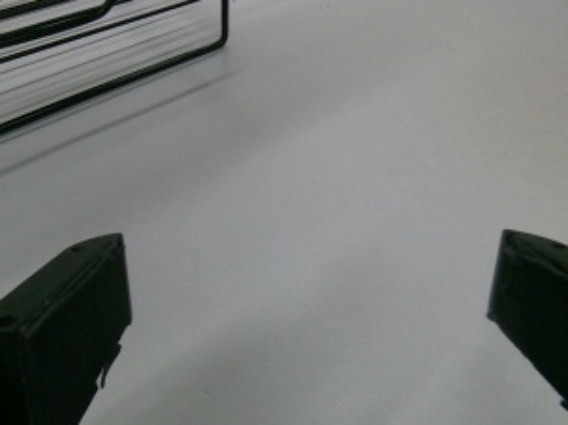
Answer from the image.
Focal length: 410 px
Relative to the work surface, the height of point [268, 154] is 0cm.
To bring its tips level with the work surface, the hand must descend 4cm.
